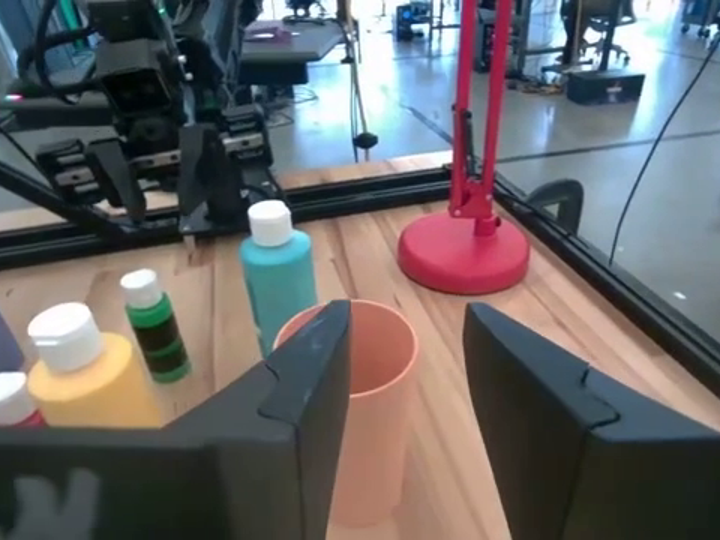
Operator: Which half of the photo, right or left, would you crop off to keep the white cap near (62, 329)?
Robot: right
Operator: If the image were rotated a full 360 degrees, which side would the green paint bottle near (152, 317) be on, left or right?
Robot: left
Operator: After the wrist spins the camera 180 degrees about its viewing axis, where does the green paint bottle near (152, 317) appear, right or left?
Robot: right
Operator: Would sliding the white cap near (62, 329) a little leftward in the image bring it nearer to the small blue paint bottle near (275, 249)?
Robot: no
